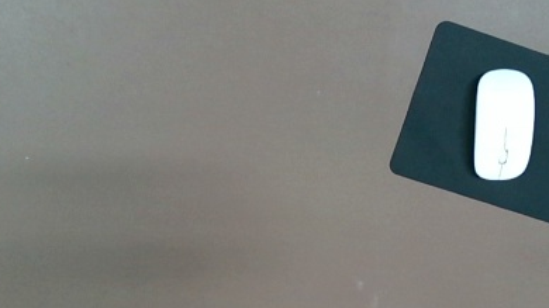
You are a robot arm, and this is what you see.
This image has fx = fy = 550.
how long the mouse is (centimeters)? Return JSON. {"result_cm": 11.2}
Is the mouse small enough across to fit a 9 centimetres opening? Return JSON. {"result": true}
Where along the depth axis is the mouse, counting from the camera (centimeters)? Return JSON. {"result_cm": 54.1}
